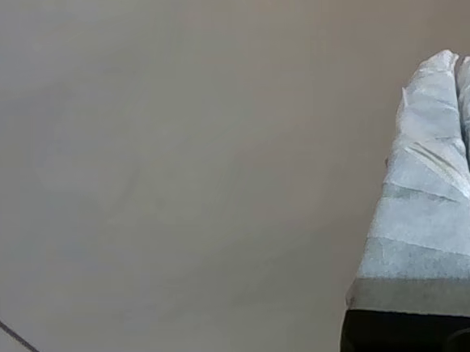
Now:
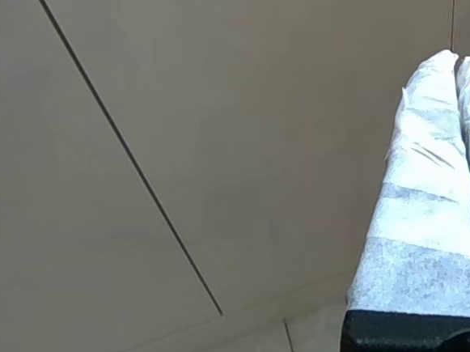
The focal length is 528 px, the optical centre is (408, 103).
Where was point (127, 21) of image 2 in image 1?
[0, 225]
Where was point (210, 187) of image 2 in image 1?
out of view
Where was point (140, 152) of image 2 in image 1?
out of view
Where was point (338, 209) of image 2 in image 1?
out of view
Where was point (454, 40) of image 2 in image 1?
out of view
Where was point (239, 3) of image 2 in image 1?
[173, 178]
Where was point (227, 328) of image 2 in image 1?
out of view
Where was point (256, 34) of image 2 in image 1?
[201, 207]
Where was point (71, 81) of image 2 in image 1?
out of view
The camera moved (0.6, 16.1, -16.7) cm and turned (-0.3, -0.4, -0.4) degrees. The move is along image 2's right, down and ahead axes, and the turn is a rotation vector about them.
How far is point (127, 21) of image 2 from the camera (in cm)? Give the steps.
Match in image 1: (0, 225)
Lens distortion: small
Without the rotation = (0, 225) rotated by (0.3, 0.4, 0.4) degrees = (6, 219)
Parallax in y = 219 - 21 = 198 px
Pixels from centre = 219 - 103 = 116 px
Depth = (focal length * move down - pixels from centre * move ahead) / parallax = (528 * 16.1 - 116 * (-16.7)) / 198 = (8500.8 - (-1937.2)) / 198 = 10438 / 198 = 52.7 cm
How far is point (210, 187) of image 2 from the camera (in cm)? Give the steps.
Match in image 1: out of view, so can't triangulate
Depth ~ 73.0 cm
